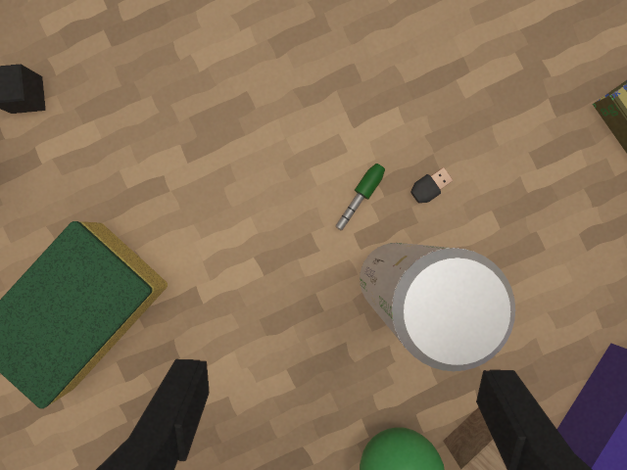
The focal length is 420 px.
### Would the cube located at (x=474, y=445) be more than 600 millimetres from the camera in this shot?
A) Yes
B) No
B

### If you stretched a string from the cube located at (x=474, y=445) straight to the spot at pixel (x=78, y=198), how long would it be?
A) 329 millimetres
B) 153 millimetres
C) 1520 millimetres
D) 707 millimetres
A

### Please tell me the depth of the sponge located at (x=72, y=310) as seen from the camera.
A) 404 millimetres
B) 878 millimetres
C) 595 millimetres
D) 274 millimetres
D

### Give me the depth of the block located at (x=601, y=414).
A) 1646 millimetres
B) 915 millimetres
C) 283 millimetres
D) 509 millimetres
C

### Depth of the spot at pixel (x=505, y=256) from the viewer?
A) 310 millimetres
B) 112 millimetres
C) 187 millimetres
A

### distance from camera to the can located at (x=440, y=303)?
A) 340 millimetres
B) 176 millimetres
B

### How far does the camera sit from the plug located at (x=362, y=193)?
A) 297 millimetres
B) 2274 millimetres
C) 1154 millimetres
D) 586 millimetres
A

